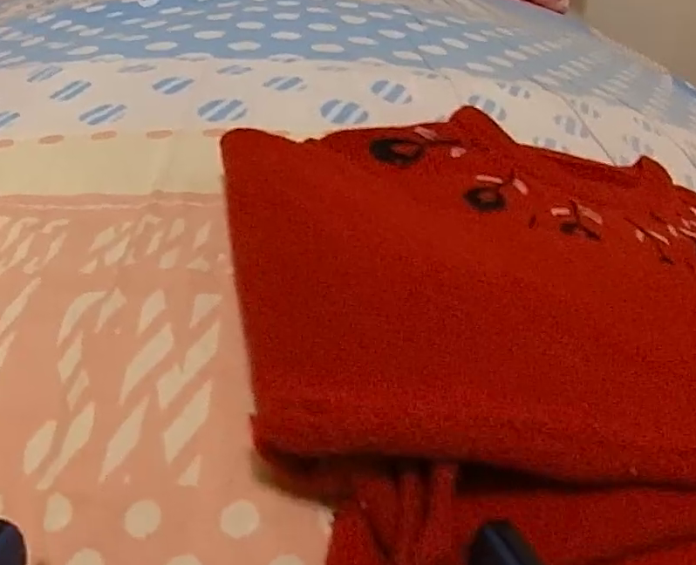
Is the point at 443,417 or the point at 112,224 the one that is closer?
the point at 443,417

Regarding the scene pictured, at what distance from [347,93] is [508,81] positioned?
187mm

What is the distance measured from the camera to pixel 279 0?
63.5 centimetres

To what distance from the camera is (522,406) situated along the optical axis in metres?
0.12

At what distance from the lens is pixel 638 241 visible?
24.3cm

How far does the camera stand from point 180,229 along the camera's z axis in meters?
0.21

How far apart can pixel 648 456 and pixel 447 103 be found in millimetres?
297

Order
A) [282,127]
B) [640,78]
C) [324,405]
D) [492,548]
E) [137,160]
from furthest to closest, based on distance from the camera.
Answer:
[640,78] → [282,127] → [137,160] → [324,405] → [492,548]

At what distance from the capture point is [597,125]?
0.40 meters

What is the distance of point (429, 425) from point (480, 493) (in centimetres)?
2.3

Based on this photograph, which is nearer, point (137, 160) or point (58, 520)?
point (58, 520)

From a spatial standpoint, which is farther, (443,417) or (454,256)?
(454,256)

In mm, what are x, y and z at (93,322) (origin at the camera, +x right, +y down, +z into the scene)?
(-85, 12, 164)

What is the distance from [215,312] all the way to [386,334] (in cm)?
6.7

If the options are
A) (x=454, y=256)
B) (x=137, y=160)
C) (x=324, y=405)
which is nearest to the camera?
(x=324, y=405)

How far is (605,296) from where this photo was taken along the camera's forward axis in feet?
0.62

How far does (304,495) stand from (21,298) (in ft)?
0.42

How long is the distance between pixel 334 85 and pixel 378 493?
0.31 metres

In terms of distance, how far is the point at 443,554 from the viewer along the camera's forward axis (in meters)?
0.10

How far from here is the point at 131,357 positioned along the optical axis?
0.505 feet

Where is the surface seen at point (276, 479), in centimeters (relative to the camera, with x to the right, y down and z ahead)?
(-1.7, 5.0, 12.7)

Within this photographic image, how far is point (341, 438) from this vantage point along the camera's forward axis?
110 millimetres

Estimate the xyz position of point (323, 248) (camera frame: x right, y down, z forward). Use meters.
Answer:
(-0.007, -0.010, 0.164)
